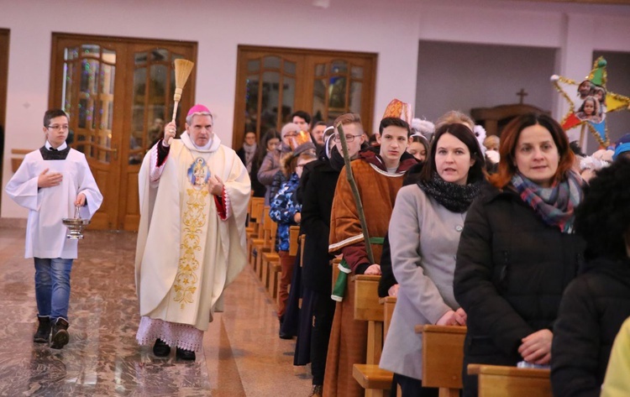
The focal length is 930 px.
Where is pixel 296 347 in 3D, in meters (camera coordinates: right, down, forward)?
(-0.11, 0.91, 5.63)

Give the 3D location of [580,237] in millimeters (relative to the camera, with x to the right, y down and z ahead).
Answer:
(777, 115, 2711)

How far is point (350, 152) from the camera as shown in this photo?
5109mm

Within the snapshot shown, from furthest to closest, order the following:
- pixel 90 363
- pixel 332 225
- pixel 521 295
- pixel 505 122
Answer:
pixel 505 122 → pixel 90 363 → pixel 332 225 → pixel 521 295

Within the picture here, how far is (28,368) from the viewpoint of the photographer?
5531mm

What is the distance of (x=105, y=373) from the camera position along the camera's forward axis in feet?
18.1

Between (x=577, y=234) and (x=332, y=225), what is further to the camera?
(x=332, y=225)

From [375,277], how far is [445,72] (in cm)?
1342

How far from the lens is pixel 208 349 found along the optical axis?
21.2 feet

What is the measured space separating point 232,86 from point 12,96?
3247 millimetres

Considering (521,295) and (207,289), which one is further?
(207,289)

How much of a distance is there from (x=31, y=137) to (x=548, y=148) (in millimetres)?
12032

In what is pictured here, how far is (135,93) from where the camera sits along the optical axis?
14094 mm

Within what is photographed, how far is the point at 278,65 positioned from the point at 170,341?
8.78m

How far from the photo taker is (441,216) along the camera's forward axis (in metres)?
3.38

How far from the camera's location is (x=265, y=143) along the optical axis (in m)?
11.1

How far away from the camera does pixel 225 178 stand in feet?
20.6

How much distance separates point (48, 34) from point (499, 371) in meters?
12.3

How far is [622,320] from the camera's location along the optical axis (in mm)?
2195

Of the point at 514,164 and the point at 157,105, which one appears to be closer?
the point at 514,164

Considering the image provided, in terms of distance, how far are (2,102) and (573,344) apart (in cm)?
1300

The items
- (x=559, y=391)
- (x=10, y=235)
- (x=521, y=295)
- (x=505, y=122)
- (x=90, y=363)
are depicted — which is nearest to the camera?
(x=559, y=391)

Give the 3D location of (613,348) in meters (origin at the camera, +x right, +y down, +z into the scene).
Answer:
(0.60, 0.30, 1.85)
